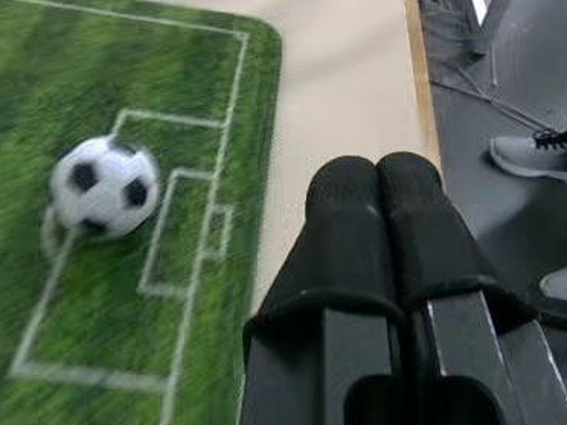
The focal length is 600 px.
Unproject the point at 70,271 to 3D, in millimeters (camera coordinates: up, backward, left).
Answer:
(-13, -142, 48)

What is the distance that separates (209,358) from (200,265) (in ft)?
0.08

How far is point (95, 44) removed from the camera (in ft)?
0.66

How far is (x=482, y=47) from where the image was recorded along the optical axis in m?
1.31

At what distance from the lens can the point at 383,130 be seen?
0.18 metres

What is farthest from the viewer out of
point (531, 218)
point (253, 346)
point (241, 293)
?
point (531, 218)

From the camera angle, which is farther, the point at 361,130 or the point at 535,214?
the point at 535,214

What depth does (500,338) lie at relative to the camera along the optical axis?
0.07 meters

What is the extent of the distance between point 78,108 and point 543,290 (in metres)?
0.93

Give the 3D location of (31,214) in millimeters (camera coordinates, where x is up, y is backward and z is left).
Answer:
(0, -152, 61)

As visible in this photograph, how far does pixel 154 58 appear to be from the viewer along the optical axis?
0.650 ft

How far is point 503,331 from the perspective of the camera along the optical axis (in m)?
0.07

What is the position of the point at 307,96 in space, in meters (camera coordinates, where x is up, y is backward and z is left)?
(0.037, -0.192, -0.008)

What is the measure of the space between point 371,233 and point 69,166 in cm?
9.1

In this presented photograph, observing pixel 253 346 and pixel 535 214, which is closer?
pixel 253 346

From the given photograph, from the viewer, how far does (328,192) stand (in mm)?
89

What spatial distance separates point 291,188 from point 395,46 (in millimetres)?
84

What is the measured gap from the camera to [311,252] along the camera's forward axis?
0.07 m

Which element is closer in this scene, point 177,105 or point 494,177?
point 177,105

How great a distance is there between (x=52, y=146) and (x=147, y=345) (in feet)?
0.22

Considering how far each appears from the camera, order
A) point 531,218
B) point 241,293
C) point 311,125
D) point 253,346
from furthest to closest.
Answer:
1. point 531,218
2. point 311,125
3. point 241,293
4. point 253,346

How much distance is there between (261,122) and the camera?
18.1cm

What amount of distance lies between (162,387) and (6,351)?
3.3cm
